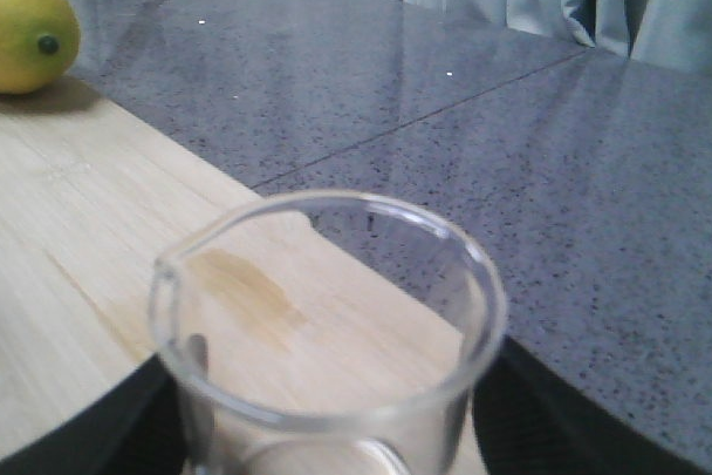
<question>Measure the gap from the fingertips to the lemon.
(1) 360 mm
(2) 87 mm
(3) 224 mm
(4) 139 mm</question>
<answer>(3)</answer>
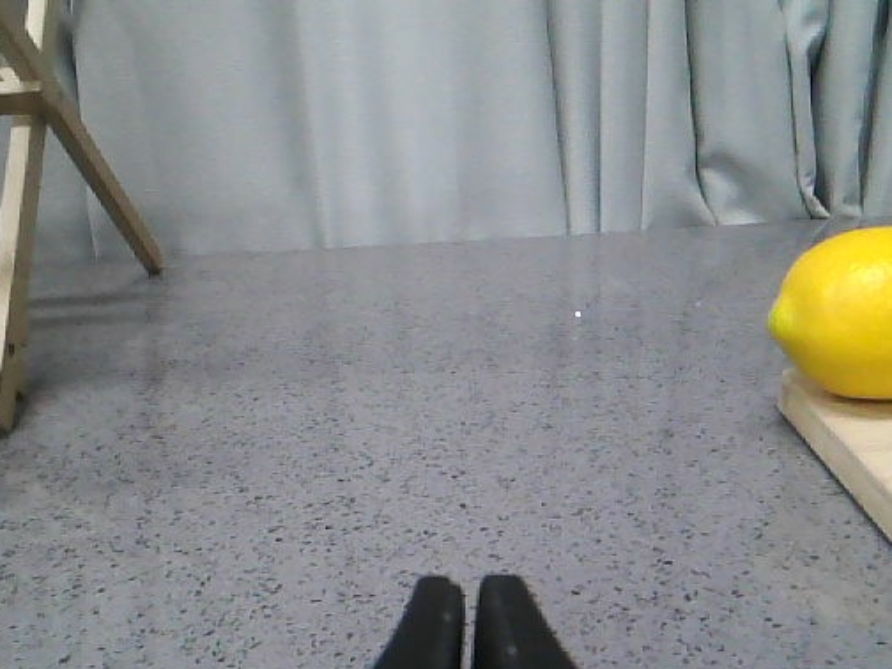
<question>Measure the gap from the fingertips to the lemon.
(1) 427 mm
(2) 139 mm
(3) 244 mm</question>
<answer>(3)</answer>
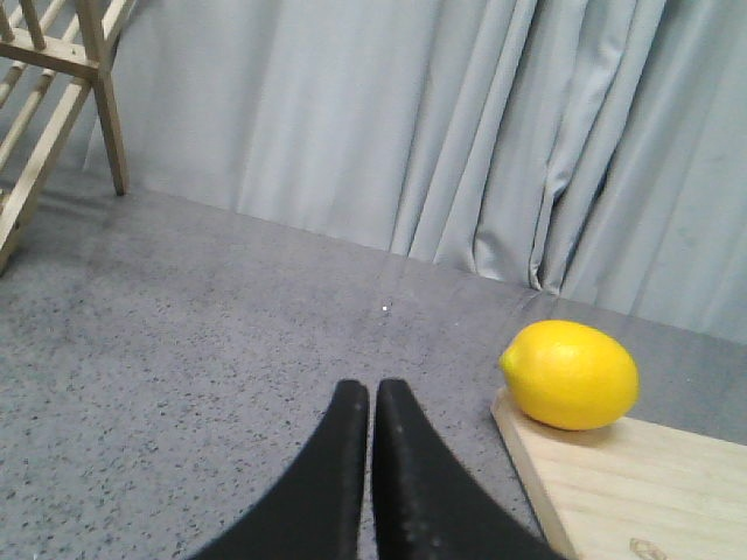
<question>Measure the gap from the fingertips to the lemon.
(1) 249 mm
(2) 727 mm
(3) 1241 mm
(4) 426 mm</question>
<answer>(1)</answer>
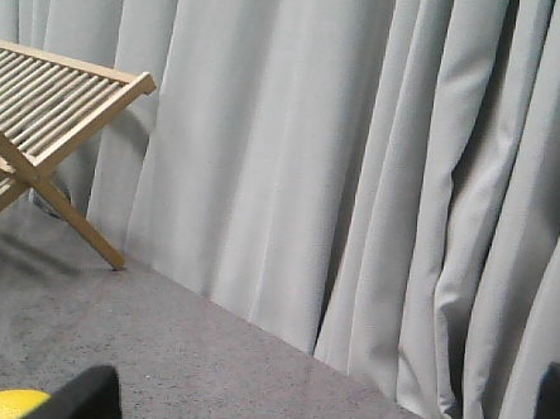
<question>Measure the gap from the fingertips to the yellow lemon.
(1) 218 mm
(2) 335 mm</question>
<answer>(2)</answer>
